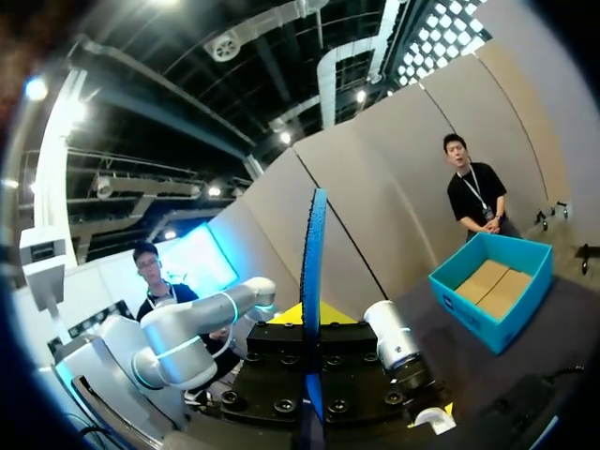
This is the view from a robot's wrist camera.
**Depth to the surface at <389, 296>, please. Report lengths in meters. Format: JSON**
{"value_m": 1.6}

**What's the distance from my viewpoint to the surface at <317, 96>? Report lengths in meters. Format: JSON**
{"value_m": 4.6}

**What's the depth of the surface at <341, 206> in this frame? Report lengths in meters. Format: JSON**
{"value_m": 1.6}

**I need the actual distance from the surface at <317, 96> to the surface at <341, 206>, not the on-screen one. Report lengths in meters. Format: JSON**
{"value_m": 4.7}

